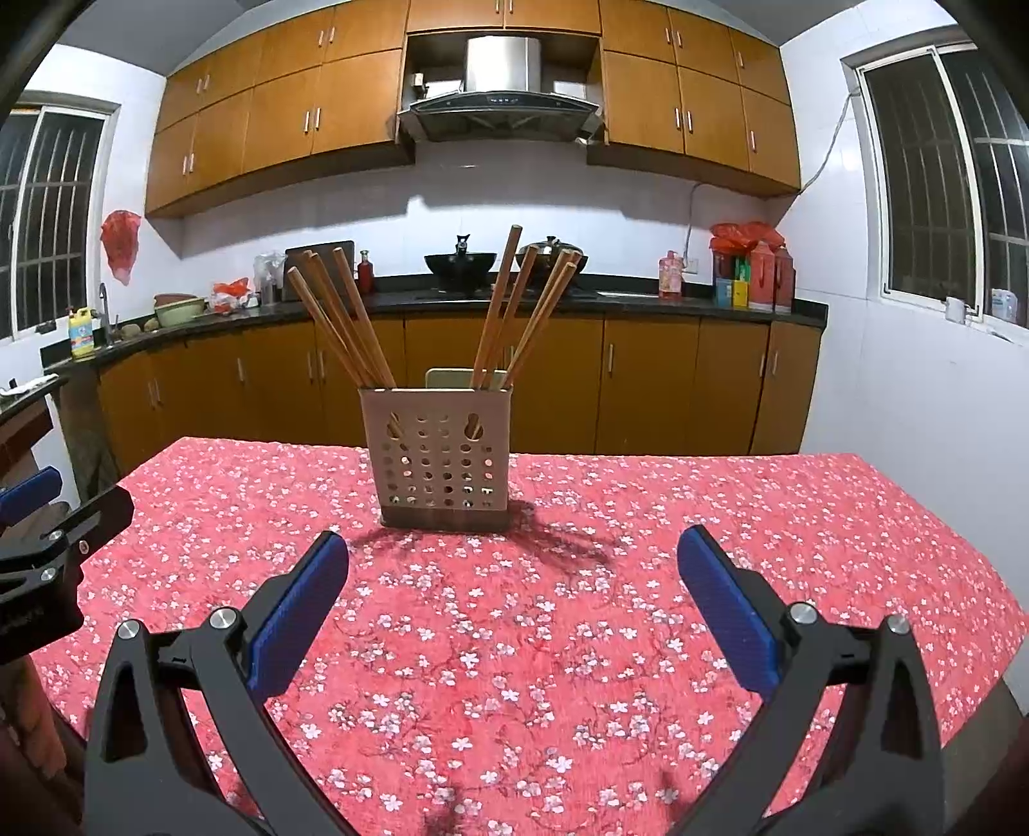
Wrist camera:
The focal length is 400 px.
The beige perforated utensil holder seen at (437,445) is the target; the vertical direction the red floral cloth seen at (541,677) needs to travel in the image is up.
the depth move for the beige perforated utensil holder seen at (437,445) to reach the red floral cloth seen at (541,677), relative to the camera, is closer
